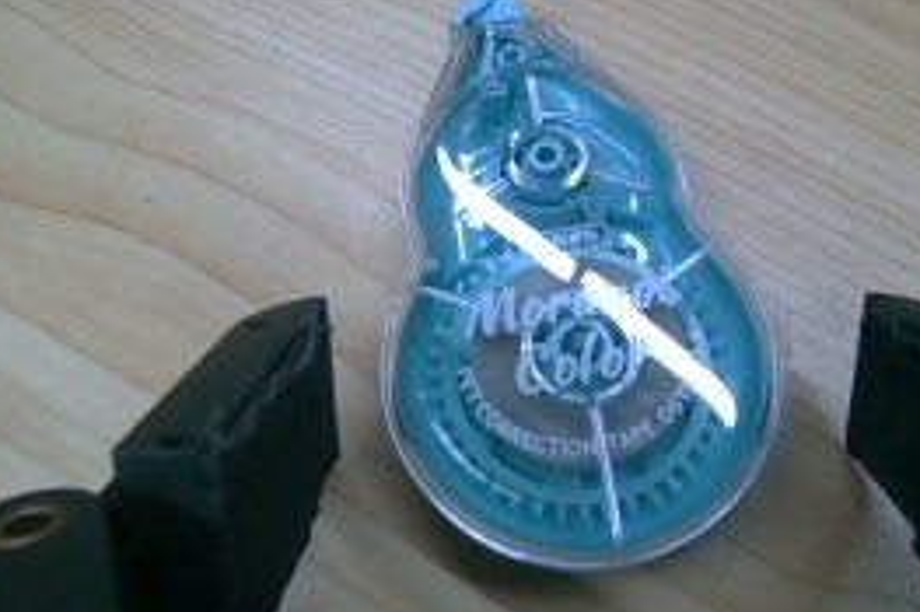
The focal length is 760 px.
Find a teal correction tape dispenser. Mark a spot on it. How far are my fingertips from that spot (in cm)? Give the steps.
Where the fingertips would meet: pixel (587, 330), depth ≈ 11.2 cm
Teal correction tape dispenser: pixel (582, 368), depth ≈ 9.4 cm
Forward = object depth − fingertip depth = 9.4 − 11.2 = -1.8 cm
Right of the fingertips ≈ -0.2 cm
Down from the fingertips ≈ 0.4 cm
Straight-line distance = √(forward² + right² + down²) = √((-1.8)² + (-0.2)² + 0.4²) = 1.9 cm
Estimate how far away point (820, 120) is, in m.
0.13
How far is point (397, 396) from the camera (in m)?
0.10
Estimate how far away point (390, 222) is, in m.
0.12
